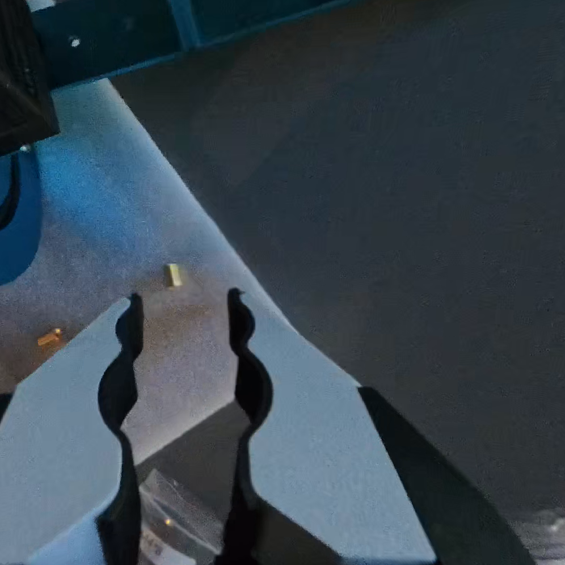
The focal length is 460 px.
the surface at <328, 407> camera depth: 9 centimeters
the surface at <207, 469> z distance from camera: 16 centimeters
closer to viewer the surface at <7, 251> vs the surface at <486, 322>: the surface at <7, 251>
measured depth of the surface at <335, 67>: 16 centimeters
shallower of the surface at <331, 464> and the surface at <314, 62>: the surface at <331, 464>
dist the surface at <486, 322> to the surface at <328, 407>: 8 centimeters
